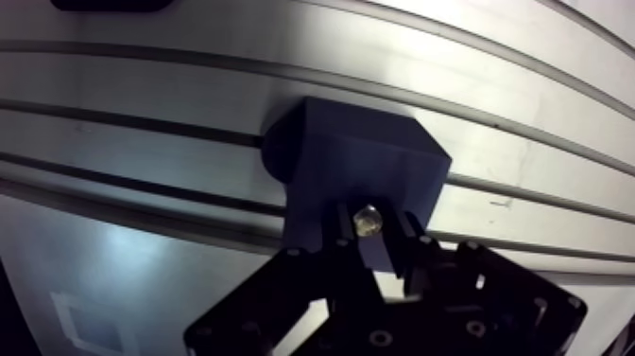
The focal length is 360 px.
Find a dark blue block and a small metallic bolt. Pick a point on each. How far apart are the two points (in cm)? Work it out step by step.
Dark blue block: at (359, 166), depth ≈ 17.1 cm
Small metallic bolt: at (367, 222), depth ≈ 17.4 cm
Offset in the image plane ≈ 2.7 cm
Depth offset = 17.4 - 17.1 = 0.3 cm
Total distance = √(offset in the image plane² + depth offset²) = √(2.7² + 0.3²) = 2.7 cm
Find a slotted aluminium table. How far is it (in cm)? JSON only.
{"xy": [529, 142], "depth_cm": 23.6}
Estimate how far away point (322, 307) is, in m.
0.293
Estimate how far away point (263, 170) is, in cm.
24.7
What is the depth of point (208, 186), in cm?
25.2
